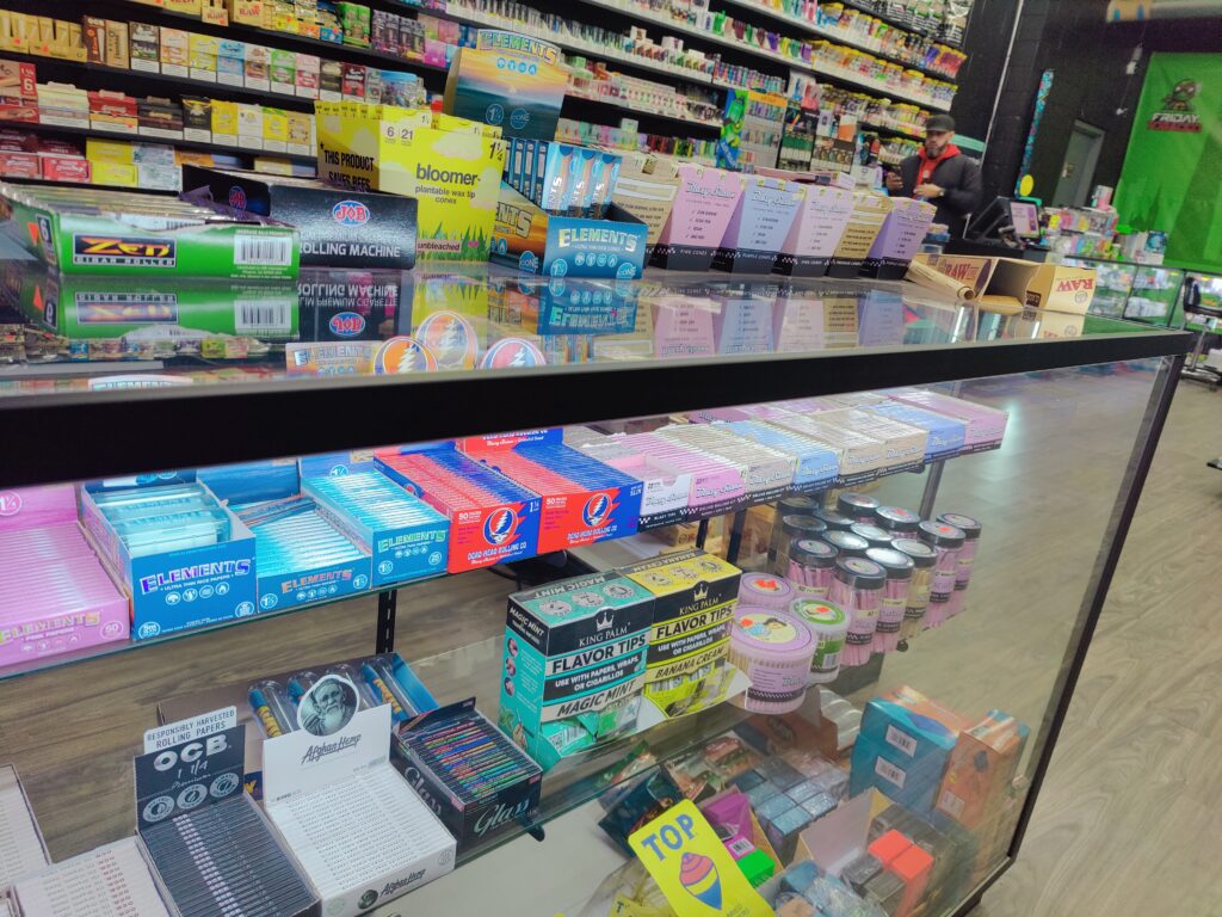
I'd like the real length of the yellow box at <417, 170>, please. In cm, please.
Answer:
20.5 cm
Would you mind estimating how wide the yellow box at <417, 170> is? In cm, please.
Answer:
14.0 cm
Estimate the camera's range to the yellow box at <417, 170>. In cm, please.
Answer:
110.6 cm
